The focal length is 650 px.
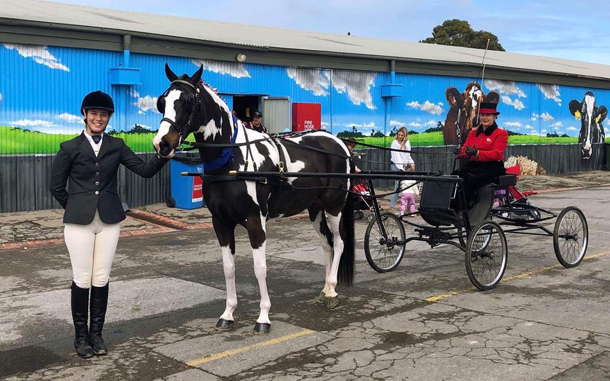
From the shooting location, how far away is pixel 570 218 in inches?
354

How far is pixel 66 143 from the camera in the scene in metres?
5.58

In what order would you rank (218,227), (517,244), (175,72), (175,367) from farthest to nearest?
1. (175,72)
2. (517,244)
3. (218,227)
4. (175,367)

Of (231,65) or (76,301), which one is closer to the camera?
(76,301)

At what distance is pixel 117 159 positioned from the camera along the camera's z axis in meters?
5.75

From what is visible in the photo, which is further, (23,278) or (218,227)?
(23,278)

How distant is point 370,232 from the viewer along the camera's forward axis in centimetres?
859

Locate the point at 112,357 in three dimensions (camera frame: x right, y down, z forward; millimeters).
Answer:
(-1633, 1417, 5535)

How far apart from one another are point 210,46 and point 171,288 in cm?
922

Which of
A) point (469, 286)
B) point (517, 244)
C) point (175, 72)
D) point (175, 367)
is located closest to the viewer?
point (175, 367)

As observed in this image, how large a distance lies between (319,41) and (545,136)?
1057 cm

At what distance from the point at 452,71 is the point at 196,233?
41.6 feet

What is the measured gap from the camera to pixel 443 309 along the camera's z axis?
6.91m

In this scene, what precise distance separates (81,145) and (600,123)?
1084 inches

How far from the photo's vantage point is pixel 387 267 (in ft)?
29.1

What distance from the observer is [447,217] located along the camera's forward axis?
8.26 m

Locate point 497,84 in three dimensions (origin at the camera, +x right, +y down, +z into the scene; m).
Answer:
(6.90, -3.80, 23.48)

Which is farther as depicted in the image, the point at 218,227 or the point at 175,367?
the point at 218,227

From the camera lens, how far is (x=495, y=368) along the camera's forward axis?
16.9 ft

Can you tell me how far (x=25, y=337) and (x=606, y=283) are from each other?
661 centimetres

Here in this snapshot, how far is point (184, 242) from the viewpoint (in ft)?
37.0

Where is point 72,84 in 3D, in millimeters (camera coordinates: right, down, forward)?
(-4928, -2239, 13836)

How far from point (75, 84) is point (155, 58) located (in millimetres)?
2000
